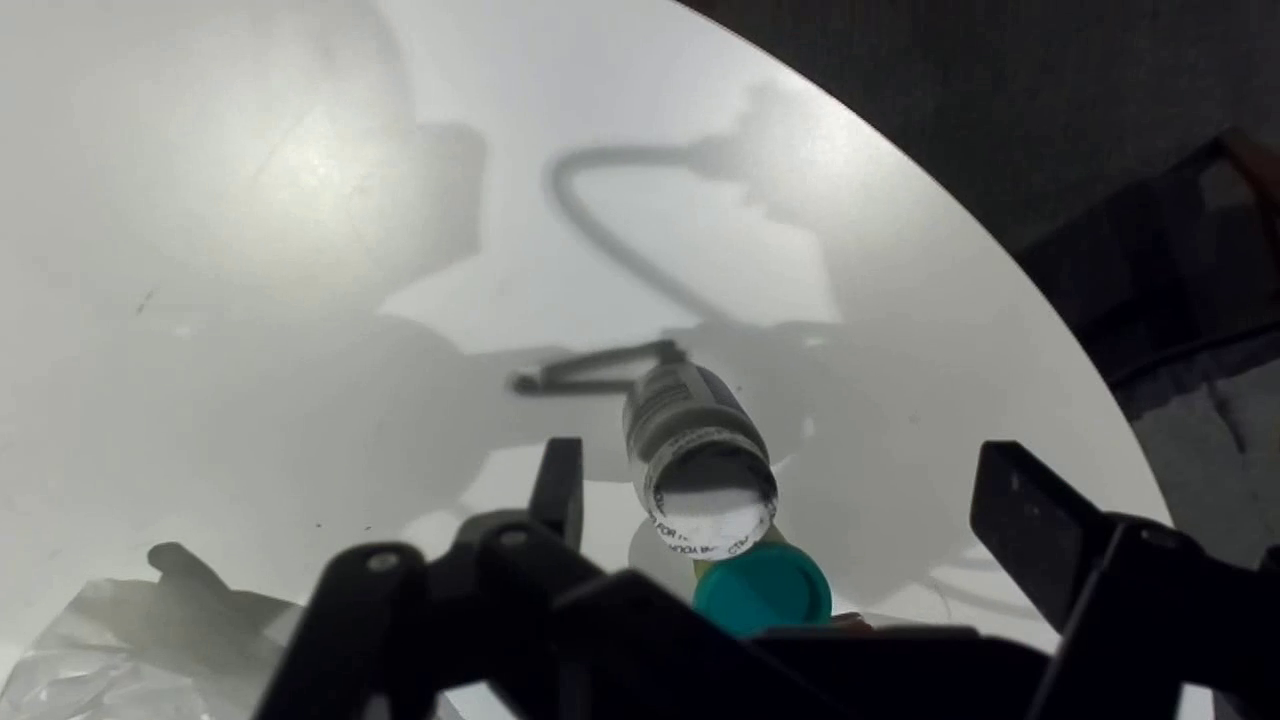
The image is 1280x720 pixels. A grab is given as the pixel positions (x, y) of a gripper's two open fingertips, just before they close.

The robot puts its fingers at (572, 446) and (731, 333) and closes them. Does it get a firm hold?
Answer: No

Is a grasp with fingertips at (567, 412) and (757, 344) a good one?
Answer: No

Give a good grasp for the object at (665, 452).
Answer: [[606, 497], [787, 422]]

